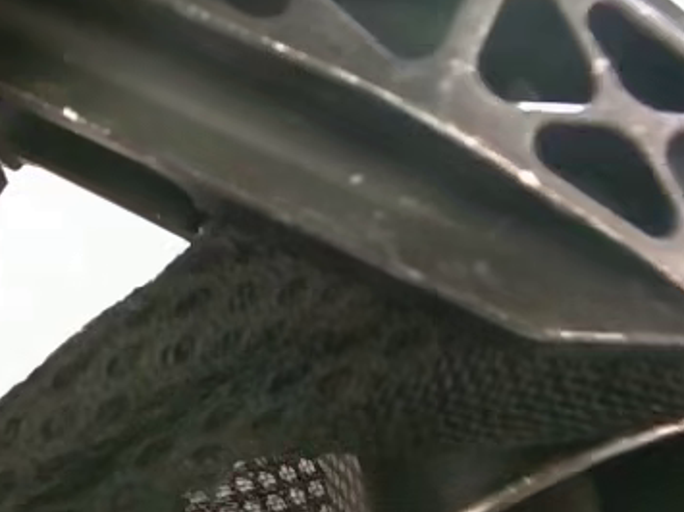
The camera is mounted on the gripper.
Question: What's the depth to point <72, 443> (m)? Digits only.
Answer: 0.063

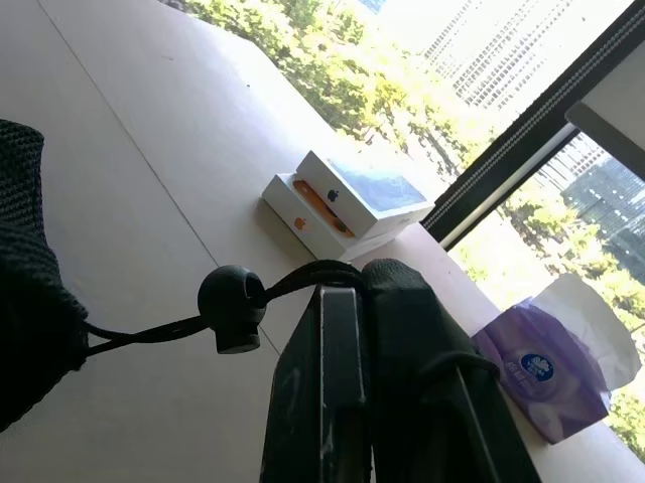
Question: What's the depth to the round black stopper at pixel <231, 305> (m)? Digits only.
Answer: 0.095

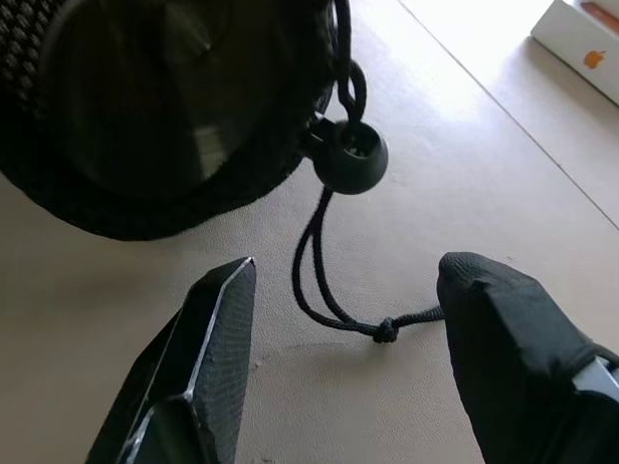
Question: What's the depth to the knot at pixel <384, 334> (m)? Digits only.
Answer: 0.133

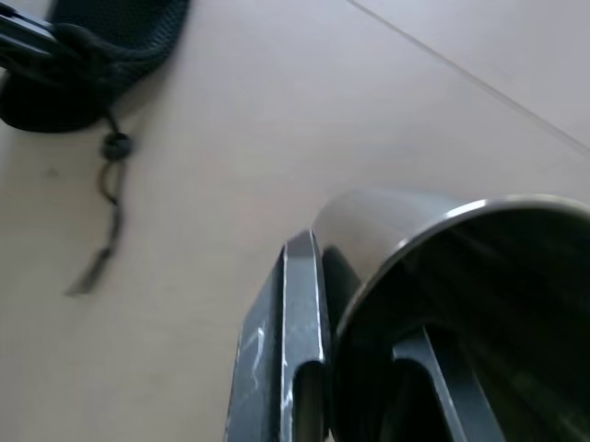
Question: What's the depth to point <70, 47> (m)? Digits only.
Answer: 0.210

